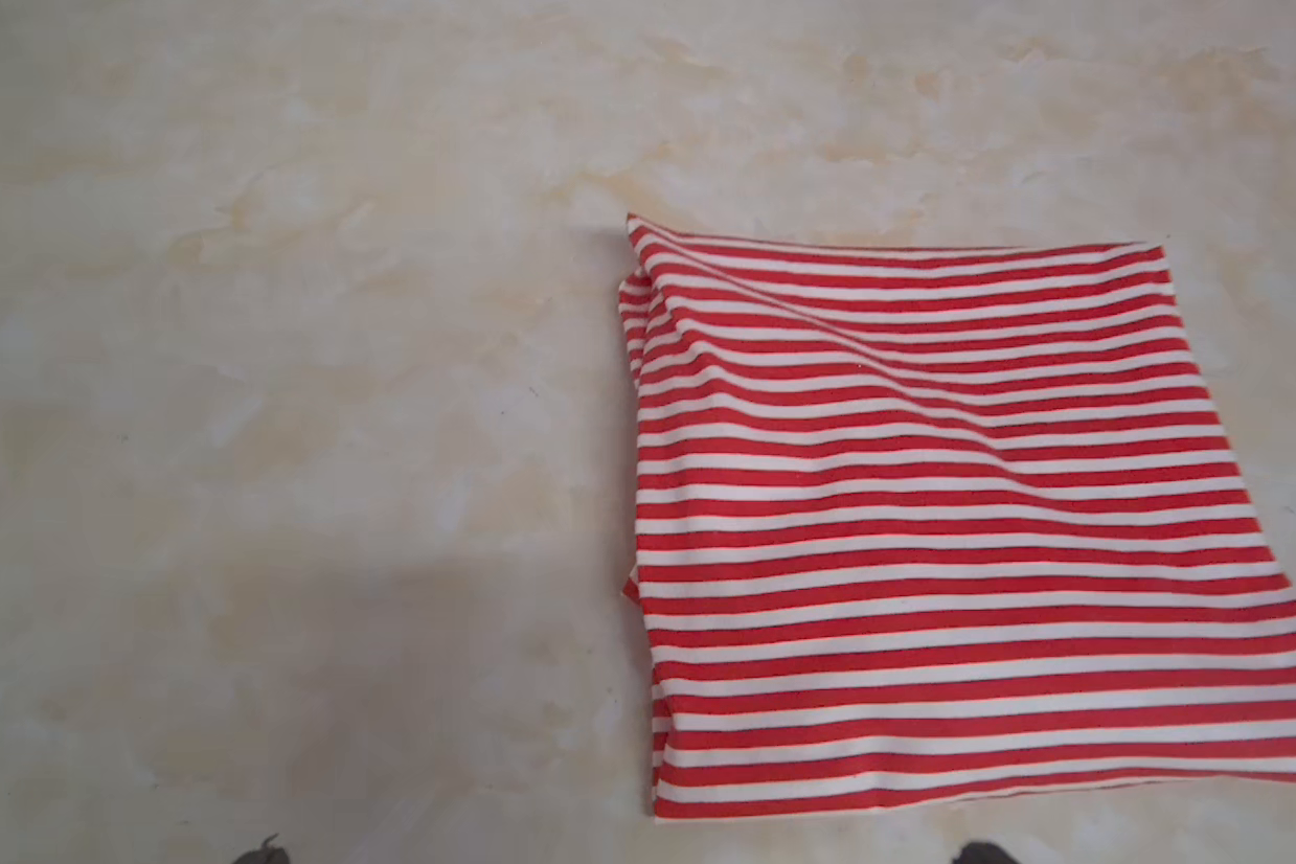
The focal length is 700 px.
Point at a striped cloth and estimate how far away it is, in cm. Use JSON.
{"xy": [961, 590], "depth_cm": 22.5}
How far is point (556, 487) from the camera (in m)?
0.251
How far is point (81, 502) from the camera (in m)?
0.233
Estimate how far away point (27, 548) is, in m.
0.225
